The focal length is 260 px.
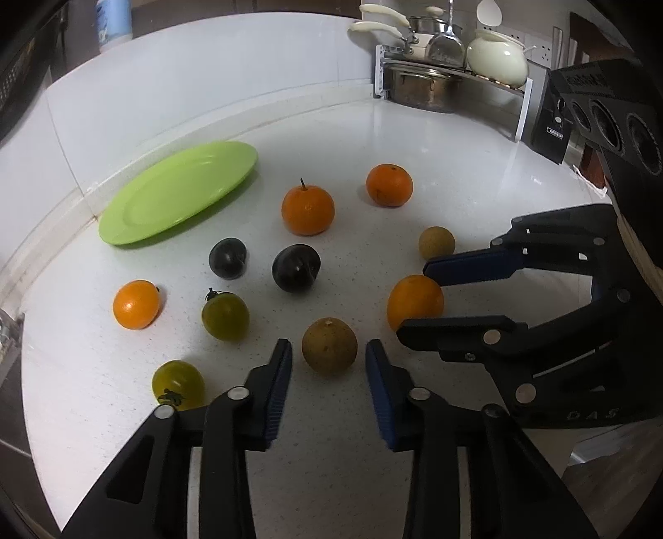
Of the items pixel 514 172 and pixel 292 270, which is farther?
pixel 514 172

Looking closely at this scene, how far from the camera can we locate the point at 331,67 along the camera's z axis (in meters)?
0.44

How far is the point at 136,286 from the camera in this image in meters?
0.14

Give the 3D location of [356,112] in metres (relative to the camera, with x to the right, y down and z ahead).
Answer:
(0.060, -0.355, 0.450)

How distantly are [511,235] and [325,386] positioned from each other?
12.9 centimetres

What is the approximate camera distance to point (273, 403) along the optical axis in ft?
0.24

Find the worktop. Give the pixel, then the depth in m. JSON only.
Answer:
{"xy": [455, 136], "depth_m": 0.371}

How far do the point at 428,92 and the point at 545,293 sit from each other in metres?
0.56

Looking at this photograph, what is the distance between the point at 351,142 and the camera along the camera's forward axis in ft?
1.07

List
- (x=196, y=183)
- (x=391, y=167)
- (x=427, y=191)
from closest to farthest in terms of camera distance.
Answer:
(x=391, y=167) < (x=427, y=191) < (x=196, y=183)

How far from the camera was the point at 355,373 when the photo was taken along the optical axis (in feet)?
0.41

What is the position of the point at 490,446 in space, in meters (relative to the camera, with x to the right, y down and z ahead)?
(0.044, 0.045, 0.048)

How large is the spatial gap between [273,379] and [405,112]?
0.60m

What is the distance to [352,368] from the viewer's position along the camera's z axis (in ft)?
0.42

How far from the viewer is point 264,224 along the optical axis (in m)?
0.21

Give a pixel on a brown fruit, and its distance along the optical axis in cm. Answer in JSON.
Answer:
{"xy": [329, 346], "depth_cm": 11.1}

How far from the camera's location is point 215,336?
12.7 cm

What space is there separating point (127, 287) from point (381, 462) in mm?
184

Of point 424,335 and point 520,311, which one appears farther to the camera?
point 520,311
